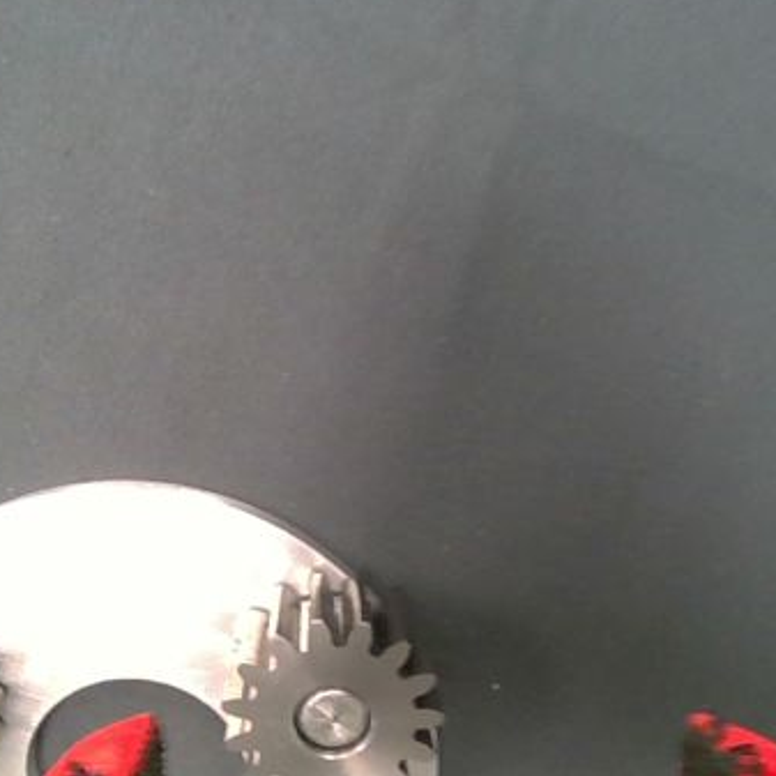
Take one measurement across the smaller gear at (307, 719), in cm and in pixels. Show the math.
Physical size ~ 4.0 cm
Edge pixels: (247, 772), (396, 641)
Apparent size = sqrt((396 - 247)**2 + (772 - 641)**2) = 198 px
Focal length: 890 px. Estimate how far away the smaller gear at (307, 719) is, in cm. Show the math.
Distance from the camera = focal length * physical size / apparent size = 890 * 4.0 / 198 = 18.0 cm
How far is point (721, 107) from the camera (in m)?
0.181
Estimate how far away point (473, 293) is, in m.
0.189
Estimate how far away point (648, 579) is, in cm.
20.7
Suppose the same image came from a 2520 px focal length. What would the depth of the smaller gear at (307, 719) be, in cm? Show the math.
Distance from the camera = focal length * physical size / apparent size = 2520 * 4.0 / 198 = 50.9 cm
